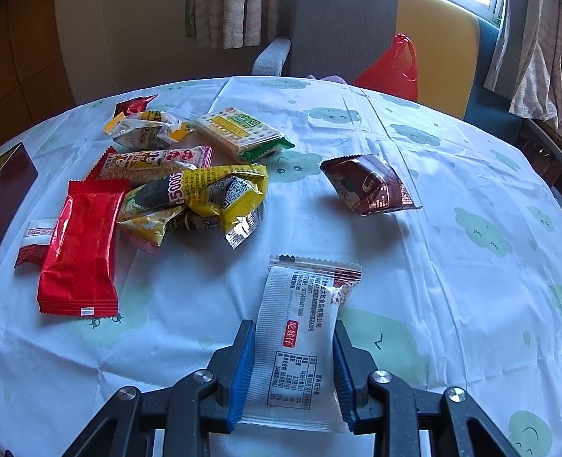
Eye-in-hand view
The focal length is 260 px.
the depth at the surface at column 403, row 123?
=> 0.290 m
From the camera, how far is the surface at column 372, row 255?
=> 0.153 m
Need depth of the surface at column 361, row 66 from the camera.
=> 0.802 m
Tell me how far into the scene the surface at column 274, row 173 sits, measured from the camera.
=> 0.204 m
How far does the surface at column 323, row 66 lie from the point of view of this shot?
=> 0.826 m
